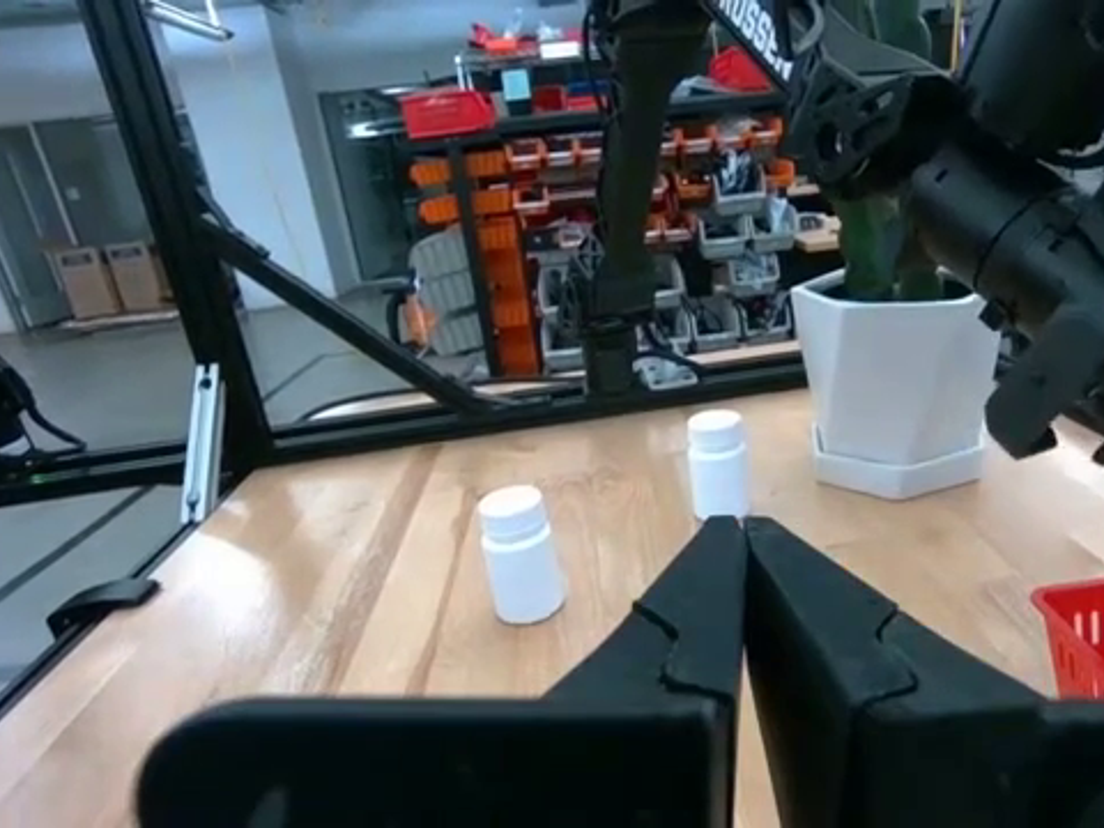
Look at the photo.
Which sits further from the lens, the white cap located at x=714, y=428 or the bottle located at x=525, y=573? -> The white cap is deeper.
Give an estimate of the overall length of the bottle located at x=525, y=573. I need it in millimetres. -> Estimated 79 mm.
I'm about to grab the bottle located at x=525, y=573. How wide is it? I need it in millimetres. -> Just about 38 mm.
